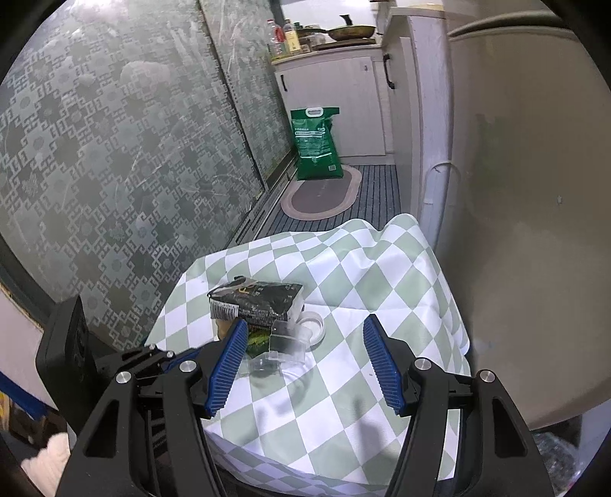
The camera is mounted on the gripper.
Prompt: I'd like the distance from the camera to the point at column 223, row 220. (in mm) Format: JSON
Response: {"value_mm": 811}

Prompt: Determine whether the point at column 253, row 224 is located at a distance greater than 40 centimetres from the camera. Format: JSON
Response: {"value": true}

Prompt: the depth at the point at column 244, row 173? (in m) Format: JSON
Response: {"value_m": 0.906}

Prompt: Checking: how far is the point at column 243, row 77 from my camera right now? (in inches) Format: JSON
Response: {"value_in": 32.8}

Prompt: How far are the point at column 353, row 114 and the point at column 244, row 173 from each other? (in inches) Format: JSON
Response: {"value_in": 27.5}

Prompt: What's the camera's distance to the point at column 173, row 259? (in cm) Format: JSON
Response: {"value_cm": 59.9}

